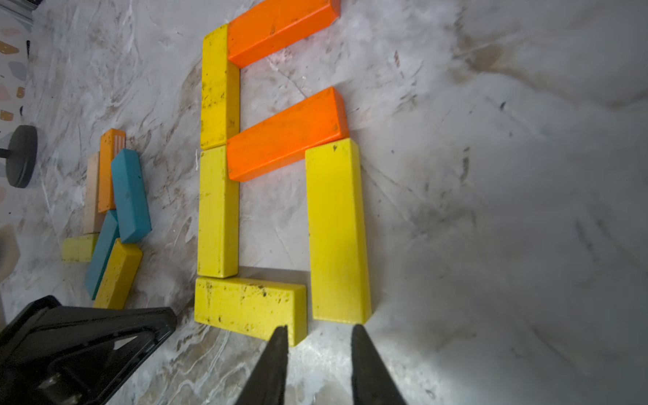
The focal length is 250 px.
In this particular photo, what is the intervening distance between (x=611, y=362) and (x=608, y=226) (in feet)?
0.151

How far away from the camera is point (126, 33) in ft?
0.994

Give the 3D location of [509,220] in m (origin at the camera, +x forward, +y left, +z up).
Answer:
(0.108, -0.081, -0.007)

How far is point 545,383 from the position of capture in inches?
3.91

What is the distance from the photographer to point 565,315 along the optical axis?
9.8cm

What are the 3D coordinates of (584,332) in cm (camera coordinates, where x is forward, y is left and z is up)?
(9.5, -9.9, -4.6)

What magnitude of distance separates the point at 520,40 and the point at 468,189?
0.066 m

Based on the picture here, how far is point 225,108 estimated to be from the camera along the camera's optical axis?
0.181 meters

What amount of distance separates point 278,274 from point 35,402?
0.513 ft

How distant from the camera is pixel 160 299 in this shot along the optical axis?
0.734ft

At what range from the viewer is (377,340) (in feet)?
0.428

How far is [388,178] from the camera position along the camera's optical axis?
5.30 inches

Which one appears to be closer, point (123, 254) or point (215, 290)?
point (215, 290)

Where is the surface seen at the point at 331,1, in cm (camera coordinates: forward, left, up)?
(14.6, -0.4, 11.2)

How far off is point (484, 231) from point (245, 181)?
15.3 centimetres

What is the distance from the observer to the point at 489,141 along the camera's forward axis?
0.114 m

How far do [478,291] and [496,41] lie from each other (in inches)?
4.27

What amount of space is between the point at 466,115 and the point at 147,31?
1.139 feet

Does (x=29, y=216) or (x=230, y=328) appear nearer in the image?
(x=230, y=328)

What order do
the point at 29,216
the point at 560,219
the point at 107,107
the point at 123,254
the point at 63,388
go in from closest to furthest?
the point at 560,219 → the point at 63,388 → the point at 123,254 → the point at 107,107 → the point at 29,216

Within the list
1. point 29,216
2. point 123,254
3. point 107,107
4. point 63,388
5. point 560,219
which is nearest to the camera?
point 560,219

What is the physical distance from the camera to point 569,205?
100 mm

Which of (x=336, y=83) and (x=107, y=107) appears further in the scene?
(x=107, y=107)
